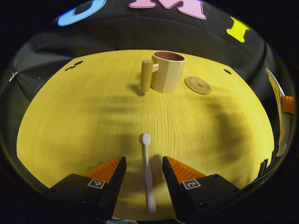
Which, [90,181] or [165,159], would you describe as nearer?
[90,181]

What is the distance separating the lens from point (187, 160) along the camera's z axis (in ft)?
0.49

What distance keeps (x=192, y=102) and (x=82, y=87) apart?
0.32 m

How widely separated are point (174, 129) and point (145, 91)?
0.11 meters

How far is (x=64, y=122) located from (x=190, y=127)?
0.940 ft

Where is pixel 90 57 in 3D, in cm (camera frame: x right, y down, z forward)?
(-32.2, -35.1, 40.2)

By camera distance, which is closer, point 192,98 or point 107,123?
point 107,123

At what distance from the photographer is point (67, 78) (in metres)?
0.28

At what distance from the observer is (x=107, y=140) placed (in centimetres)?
16.4

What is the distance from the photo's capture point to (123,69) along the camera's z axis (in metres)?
0.31

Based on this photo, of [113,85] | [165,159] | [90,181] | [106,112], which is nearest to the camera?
[90,181]

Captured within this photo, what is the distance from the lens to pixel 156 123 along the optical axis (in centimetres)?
19.2

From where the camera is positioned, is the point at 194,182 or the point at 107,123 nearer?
the point at 194,182

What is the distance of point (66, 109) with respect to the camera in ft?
0.64

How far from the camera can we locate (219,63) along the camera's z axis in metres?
0.47

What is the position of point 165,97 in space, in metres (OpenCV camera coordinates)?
(0.039, -0.040, 0.236)

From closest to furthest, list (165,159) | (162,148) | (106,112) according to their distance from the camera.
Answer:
(165,159) < (162,148) < (106,112)

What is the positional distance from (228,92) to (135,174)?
1.318ft

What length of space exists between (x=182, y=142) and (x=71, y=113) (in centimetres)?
26.4

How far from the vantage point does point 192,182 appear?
2.51 inches

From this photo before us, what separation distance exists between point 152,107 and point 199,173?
6.60 inches

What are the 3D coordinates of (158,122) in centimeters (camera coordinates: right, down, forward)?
(1.8, 2.4, 19.4)

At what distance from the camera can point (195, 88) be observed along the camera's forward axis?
268 millimetres
